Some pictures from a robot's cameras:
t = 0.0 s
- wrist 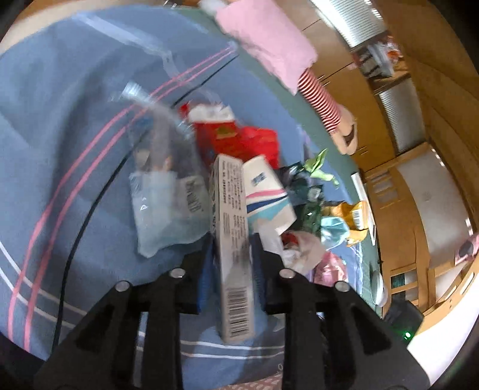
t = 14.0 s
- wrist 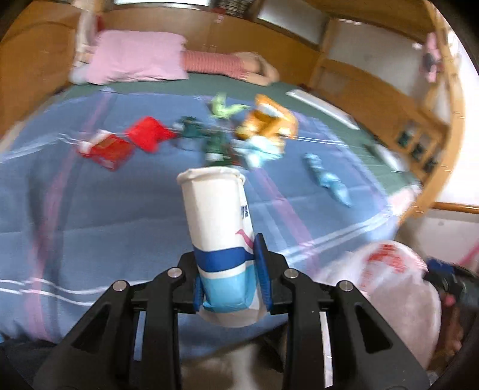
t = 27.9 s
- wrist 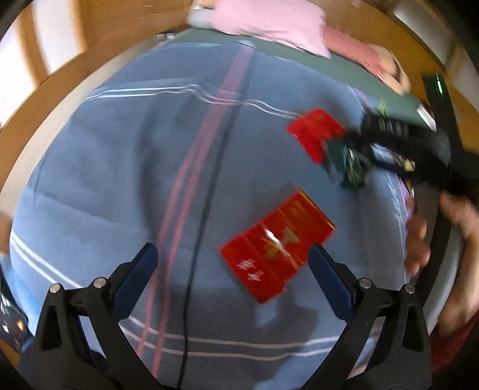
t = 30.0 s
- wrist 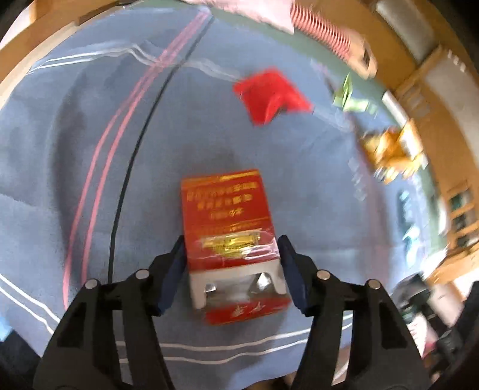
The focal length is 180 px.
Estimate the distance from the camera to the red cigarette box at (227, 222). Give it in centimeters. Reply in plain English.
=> I'd estimate 10.9 cm.
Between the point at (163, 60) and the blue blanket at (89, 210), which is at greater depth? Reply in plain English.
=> The point at (163, 60) is further.
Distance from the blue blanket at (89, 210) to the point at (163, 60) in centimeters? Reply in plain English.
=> The distance is about 20.7 cm.
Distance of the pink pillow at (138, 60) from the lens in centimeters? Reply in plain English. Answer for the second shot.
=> Close to 57.2 cm.
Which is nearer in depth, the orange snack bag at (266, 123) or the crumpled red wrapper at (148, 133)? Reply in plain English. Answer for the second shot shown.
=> The closer one is the crumpled red wrapper.
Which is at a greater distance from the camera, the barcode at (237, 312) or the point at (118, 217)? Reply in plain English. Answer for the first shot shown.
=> I'd go with the point at (118, 217).
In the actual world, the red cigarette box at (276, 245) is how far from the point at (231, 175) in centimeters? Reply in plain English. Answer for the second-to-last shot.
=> Around 9.0 cm.
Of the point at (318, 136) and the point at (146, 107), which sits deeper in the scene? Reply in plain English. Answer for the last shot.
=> The point at (318, 136) is deeper.
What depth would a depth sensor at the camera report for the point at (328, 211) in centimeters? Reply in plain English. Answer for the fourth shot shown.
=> Its depth is about 18.4 cm.
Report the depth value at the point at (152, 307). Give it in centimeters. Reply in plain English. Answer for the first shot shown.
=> It's about 5.4 cm away.
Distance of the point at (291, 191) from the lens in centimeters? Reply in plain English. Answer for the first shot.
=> I'd say 26.1 cm.
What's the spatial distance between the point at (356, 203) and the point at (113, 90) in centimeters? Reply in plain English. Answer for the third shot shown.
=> Close to 44.9 cm.
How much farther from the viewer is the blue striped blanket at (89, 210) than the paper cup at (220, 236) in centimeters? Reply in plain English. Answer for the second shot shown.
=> It's 10.7 cm deeper.
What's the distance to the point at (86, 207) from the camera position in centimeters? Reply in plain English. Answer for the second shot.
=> Roughly 18.5 cm from the viewpoint.
